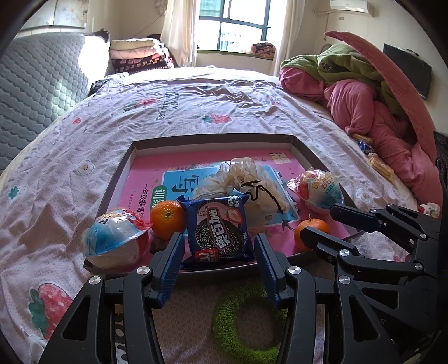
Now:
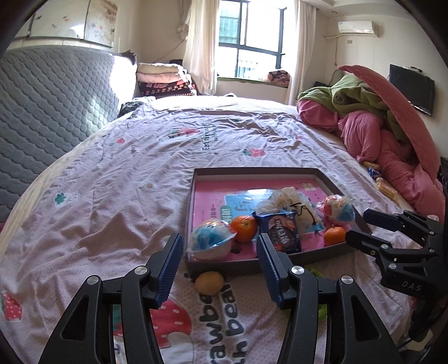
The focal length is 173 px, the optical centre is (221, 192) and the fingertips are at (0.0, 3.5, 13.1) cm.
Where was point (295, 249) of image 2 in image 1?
[242, 256]
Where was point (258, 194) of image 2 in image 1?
[209, 168]
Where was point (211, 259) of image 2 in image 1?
[109, 267]
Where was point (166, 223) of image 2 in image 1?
[89, 212]
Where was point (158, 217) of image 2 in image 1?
[85, 204]
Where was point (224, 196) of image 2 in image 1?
[164, 173]
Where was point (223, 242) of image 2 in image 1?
[120, 245]
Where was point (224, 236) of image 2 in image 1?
[121, 236]
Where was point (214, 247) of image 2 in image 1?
[104, 253]
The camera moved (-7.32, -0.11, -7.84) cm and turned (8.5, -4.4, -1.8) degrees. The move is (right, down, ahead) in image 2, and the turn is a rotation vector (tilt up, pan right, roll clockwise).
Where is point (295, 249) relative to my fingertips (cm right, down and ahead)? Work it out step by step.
Match in image 1: (242, 256)
Lens distortion: too large to triangulate
Depth by eye ~ 20.8 cm
Right of the camera ~ 9.9 cm
Down from the camera ~ 7.7 cm
From the fingertips = (right, down, depth) - fingertips = (9.9, 7.7, 20.8) - (0.0, 3.5, 13.1) = (9.9, 4.2, 7.7) cm
Between the fingers? no
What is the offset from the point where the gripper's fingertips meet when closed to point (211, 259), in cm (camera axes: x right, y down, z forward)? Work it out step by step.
Match in image 1: (109, 267)
Lens distortion: too large to triangulate
Depth by eye ~ 18.4 cm
Right of the camera ~ -1.1 cm
Down from the camera ~ 7.5 cm
From the fingertips = (right, down, depth) - fingertips = (-1.1, 7.5, 18.4) - (0.0, 3.5, 13.1) = (-1.1, 4.0, 5.3) cm
Between the fingers? no
